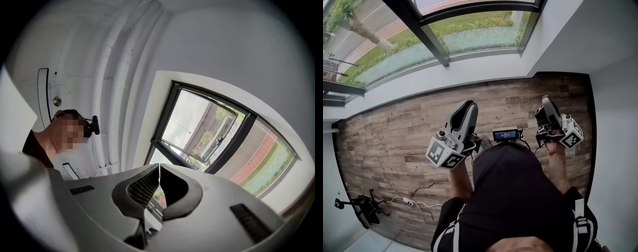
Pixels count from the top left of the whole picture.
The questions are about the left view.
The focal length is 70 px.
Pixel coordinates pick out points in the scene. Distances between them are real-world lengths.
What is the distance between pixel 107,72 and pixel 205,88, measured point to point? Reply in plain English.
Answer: Somewhere around 93.7 cm.
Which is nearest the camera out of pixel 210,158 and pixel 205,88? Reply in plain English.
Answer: That would be pixel 205,88.
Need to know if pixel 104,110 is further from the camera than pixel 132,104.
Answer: No.
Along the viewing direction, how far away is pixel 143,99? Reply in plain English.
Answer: Looks like 78.6 cm.
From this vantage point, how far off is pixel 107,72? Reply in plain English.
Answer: 53.6 cm.
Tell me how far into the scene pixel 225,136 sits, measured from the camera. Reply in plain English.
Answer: 73.8 cm.
